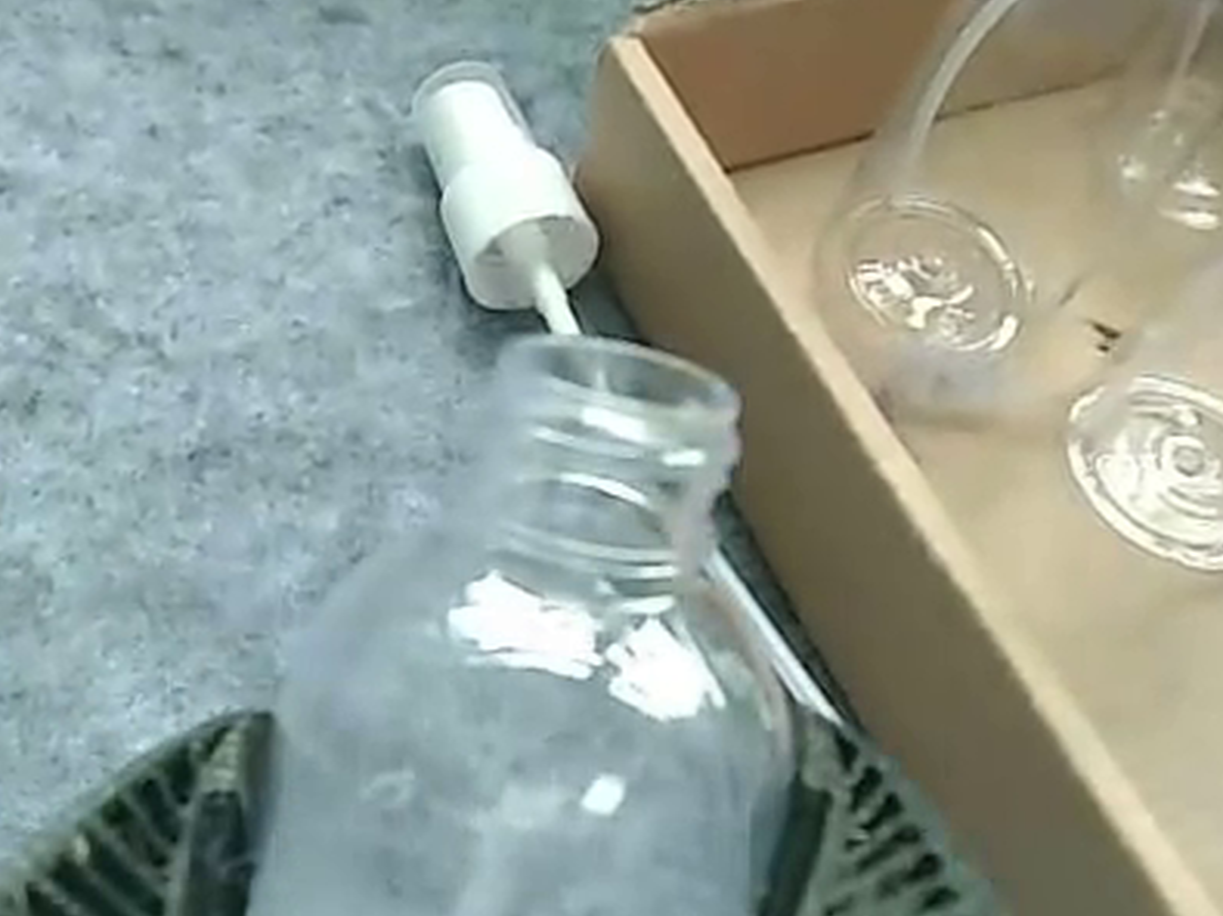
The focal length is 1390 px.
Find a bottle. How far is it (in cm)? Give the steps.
Position in the image: (534, 716)
Opposite edges: (281, 754), (754, 850)
Size in pixels = √((754 - 281)² + (850 - 754)²) = 483 px
Real size ≈ 4.0 cm
Depth = focal length · real size / size in pixels = 1390 · 4.0 / 483 = 11.5 cm
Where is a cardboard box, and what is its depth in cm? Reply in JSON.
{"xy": [1147, 738], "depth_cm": 20.8}
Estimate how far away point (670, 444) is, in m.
0.11
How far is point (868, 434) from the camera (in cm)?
18.2
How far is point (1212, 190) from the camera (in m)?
0.26
